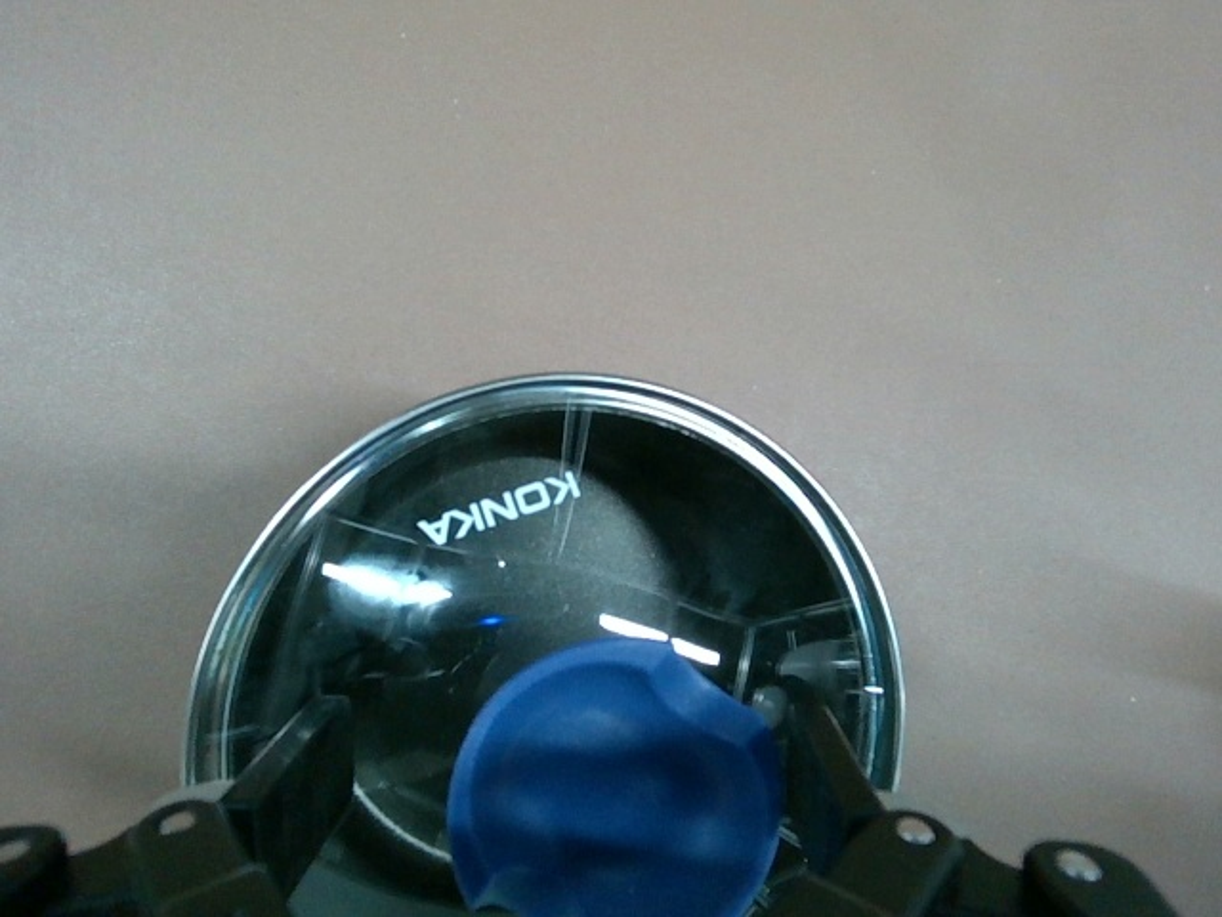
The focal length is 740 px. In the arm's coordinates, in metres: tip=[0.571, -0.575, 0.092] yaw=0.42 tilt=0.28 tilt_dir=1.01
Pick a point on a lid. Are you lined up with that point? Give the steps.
Lid: pixel (575, 535)
Spot straight below the gripper: (570, 746)
Error right in the image ≈ 0.009 m
Error up in the image ≈ 0.045 m
Image right, in the arm's axes = (cos(yaw), sin(yaw)) = (cos(0.42), sin(0.42)) = (0.913, 0.408)
Image up, in the arm's axes = (-sin(yaw), cos(yaw)) = (-0.408, 0.913)
Move = error right * image right + error up * image up = 0.009 * (0.913, 0.408) + 0.045 * (-0.408, 0.913) = (-0.010, 0.045) m
New position = tip + move = (0.571, -0.575) + (-0.010, 0.045) = (0.561, -0.530) m
Length of the move = sqrt((-0.010)^2 + 0.045^2) = 0.046 m
Lined up (within 0.02 m)? 0.046 >= 0.02, so no
